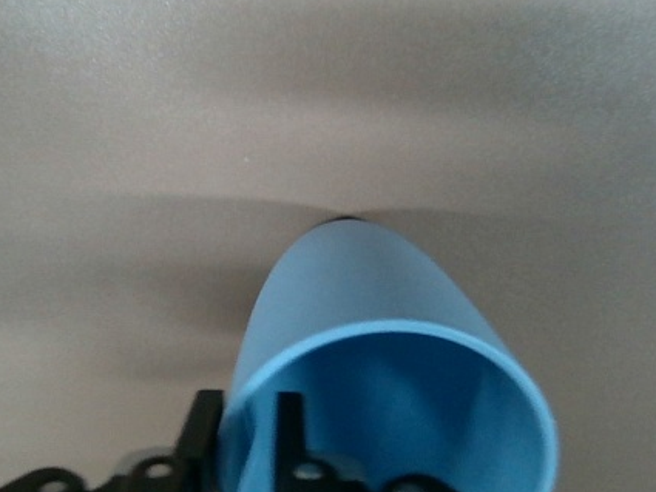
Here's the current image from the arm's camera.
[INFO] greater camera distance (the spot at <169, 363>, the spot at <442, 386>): spot at <169, 363>
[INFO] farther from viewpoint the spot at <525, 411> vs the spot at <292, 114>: spot at <292, 114>
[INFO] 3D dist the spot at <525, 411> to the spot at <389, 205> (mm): 100
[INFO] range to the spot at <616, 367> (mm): 256
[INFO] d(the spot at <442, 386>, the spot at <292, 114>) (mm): 105
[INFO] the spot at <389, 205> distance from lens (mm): 225
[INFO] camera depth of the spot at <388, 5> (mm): 199
